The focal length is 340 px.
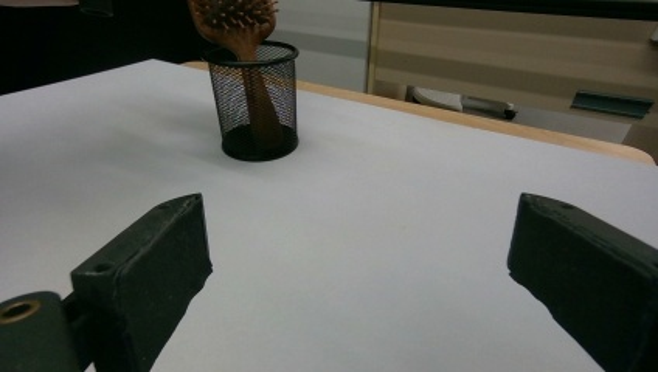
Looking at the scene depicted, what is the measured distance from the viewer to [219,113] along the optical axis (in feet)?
1.085

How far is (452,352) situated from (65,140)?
1.408ft

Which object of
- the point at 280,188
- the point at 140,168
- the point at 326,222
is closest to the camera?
the point at 326,222

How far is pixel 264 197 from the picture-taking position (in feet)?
0.948

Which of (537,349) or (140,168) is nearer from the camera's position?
(537,349)

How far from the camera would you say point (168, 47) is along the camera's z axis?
1.214 m

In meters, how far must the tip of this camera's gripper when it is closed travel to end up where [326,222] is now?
0.153

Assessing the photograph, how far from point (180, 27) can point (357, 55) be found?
0.730m

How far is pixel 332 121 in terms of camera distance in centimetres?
42.5

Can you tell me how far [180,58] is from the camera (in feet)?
4.211

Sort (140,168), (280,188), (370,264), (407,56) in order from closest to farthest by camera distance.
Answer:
1. (370,264)
2. (280,188)
3. (140,168)
4. (407,56)

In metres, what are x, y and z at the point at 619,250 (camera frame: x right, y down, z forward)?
(0.055, 0.012, 0.064)

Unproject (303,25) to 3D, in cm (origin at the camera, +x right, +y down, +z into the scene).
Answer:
(-11.7, -75.0, 157.5)

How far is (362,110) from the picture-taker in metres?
0.456

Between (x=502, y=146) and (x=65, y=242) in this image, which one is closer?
(x=65, y=242)

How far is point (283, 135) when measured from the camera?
1.111 feet

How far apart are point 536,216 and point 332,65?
63.80 inches

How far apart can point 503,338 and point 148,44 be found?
1310 mm

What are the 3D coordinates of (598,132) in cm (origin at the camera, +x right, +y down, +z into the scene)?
(143.2, -28.2, 177.6)

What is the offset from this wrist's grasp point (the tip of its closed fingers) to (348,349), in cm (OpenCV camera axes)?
(0.2, 8.0, 6.5)

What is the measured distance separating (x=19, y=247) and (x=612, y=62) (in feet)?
4.968

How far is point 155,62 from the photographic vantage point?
645mm

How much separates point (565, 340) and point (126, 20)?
1.297 metres

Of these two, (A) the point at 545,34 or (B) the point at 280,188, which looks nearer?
(B) the point at 280,188

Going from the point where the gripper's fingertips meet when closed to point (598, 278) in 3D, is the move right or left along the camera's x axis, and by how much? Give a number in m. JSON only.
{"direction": "right", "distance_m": 0.045}

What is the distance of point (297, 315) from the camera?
194mm

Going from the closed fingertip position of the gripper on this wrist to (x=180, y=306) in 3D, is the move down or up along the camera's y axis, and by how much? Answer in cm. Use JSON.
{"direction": "down", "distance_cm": 2.1}
